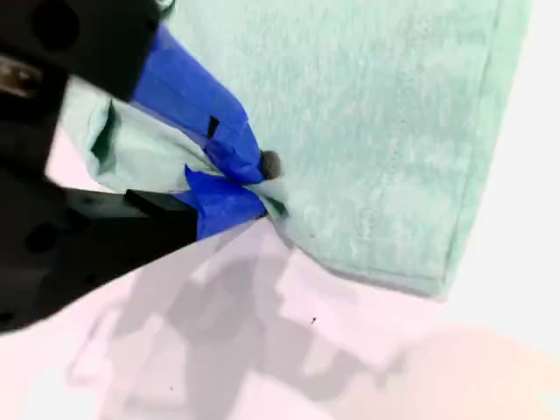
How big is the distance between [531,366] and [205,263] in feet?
0.372

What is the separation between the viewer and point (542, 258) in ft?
0.330

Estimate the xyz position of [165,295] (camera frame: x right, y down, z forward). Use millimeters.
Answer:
(-56, 43, 159)

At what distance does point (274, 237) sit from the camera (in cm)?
14.2

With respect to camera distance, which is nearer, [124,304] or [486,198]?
[486,198]

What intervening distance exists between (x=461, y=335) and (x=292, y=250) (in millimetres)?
60

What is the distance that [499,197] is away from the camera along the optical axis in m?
0.107

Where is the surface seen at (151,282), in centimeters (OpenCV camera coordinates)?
(-6.4, 3.8, 16.5)

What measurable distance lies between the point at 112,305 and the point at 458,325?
144mm

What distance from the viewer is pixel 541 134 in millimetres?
109

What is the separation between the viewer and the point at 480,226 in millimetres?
106

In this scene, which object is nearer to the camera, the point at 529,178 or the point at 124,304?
the point at 529,178

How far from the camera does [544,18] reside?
0.115m

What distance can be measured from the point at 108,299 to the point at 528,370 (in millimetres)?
163

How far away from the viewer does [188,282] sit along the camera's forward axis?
155mm

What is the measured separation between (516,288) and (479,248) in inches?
0.55

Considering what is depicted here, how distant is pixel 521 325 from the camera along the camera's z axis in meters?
0.099

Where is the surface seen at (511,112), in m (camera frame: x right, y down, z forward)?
(0.060, -0.028, 0.110)

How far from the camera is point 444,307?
0.107 m

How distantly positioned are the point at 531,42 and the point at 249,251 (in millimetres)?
118
